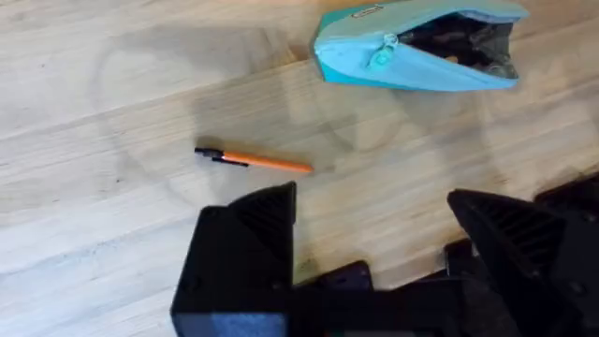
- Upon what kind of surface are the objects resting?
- The objects are resting on a light-coloured wooden surface.
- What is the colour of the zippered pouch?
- Light blue and turquoise
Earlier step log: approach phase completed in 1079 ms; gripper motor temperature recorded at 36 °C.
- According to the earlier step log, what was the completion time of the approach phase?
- The approach phase was completed in 1079 ms.
- So how far away from us is pixel (270, 72) in this picture?
- 0.395 m.
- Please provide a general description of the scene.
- An orange pen with black parts lies on a light wooden surface, and a partly open, light blue zippered pouch rests near the top of the view. The dark fingers of a gripper are visible along the bottom edge.
